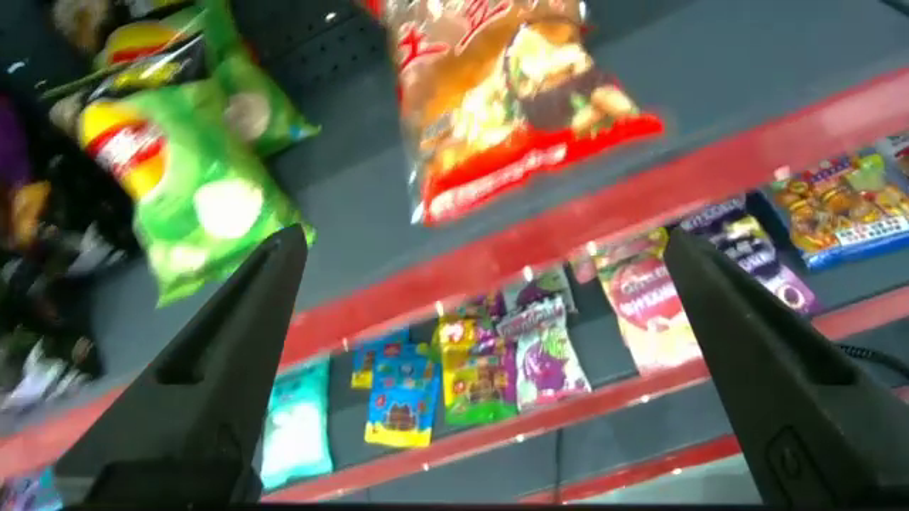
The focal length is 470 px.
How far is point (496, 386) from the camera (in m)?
0.681
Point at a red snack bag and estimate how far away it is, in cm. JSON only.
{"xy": [519, 98], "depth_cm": 30.6}
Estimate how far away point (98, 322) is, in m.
0.444
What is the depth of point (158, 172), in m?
0.358
